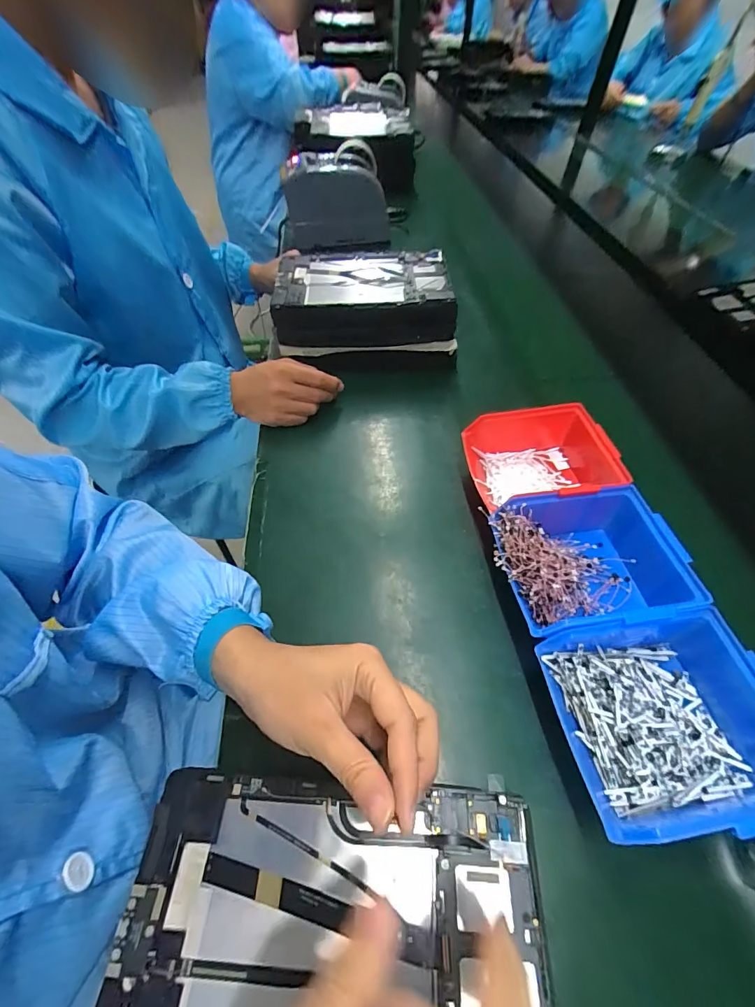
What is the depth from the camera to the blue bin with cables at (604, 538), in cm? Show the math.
Edges: (508, 579), (681, 544)
Actual span across the view ~ 15.7 cm
Span in the image = sqrt((681 - 508)**2 + (579 - 544)**2) = 177 px
Focal length ~ 400 px
Depth = focal length * actual span / span in the image = 400 * 15.7 / 177 = 35.5 cm
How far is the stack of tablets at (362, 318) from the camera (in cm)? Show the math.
Edges: (270, 315), (456, 306)
Actual span across the view ~ 27.6 cm
Span in the image = sqrt((456 - 270)**2 + (315 - 306)**2) = 186 px
Depth = focal length * actual span / span in the image = 400 * 27.6 / 186 = 59.4 cm
